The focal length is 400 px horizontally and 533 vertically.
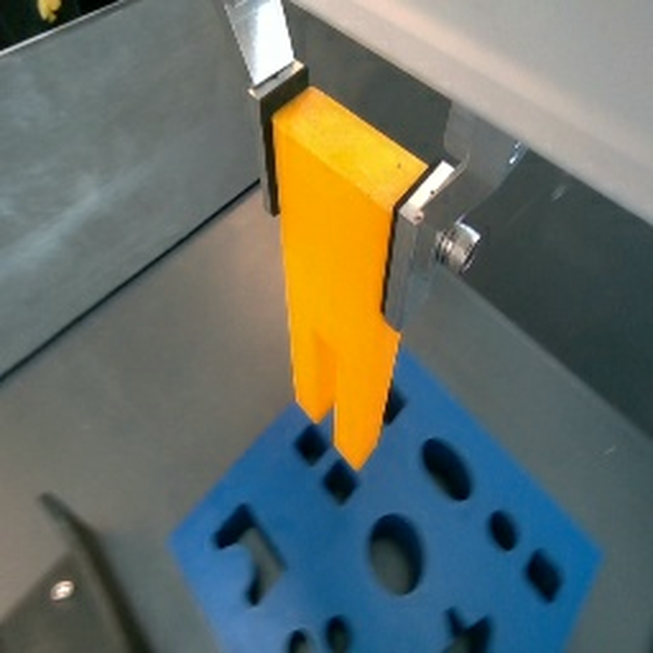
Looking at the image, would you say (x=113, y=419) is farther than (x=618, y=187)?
Yes

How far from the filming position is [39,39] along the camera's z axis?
419 mm

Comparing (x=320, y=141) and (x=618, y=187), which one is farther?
(x=320, y=141)

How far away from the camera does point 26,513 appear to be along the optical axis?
0.341m

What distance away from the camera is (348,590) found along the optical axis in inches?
10.76

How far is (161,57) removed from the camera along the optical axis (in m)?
0.480

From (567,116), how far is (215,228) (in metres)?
0.473

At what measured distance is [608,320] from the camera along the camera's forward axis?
0.369 meters

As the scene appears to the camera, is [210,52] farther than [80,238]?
Yes

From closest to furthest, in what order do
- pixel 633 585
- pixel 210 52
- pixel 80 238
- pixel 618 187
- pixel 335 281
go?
pixel 618 187, pixel 335 281, pixel 633 585, pixel 80 238, pixel 210 52

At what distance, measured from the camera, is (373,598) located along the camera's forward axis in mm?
271

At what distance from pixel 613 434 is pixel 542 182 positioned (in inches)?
7.71

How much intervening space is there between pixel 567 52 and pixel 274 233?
45.1 centimetres

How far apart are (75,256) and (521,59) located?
47.3 centimetres

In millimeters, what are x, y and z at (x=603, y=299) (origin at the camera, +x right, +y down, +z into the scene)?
(264, -19, 367)

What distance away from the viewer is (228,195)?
51.9 centimetres

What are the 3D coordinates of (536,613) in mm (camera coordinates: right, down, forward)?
(148, 147, 268)

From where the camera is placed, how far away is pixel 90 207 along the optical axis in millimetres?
440

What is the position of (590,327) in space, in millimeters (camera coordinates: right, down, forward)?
(263, 1, 382)

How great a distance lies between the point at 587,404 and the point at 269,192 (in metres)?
0.393

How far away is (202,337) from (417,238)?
0.354 metres

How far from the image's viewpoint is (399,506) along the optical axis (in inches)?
11.79

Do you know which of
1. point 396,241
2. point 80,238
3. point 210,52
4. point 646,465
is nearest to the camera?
point 396,241
